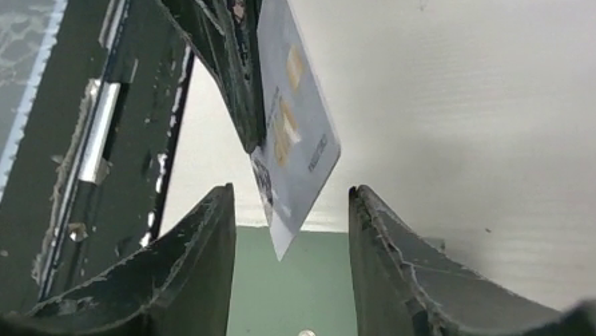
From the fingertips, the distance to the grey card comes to 11 mm.
